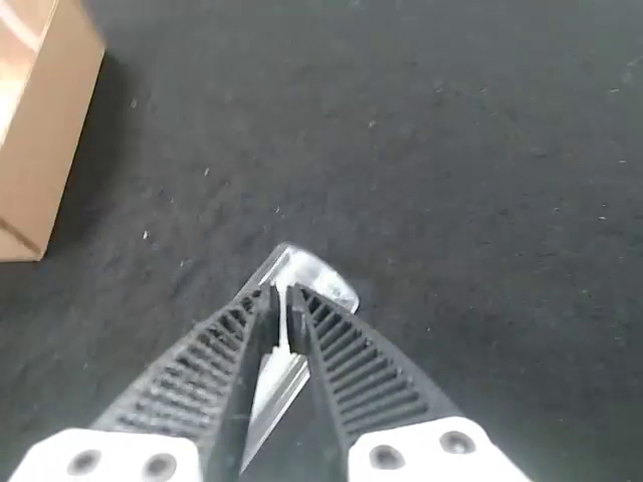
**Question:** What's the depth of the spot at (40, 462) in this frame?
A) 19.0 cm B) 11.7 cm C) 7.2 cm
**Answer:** C) 7.2 cm

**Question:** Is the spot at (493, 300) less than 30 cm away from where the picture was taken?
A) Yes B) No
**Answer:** A) Yes

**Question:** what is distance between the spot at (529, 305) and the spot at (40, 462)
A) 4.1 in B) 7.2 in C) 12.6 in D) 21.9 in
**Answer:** B) 7.2 in

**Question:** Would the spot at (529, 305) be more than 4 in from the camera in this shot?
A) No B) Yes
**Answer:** B) Yes

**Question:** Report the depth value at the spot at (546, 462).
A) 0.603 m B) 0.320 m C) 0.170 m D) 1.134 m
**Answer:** C) 0.170 m

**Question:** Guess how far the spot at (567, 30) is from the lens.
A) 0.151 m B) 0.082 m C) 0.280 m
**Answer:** C) 0.280 m

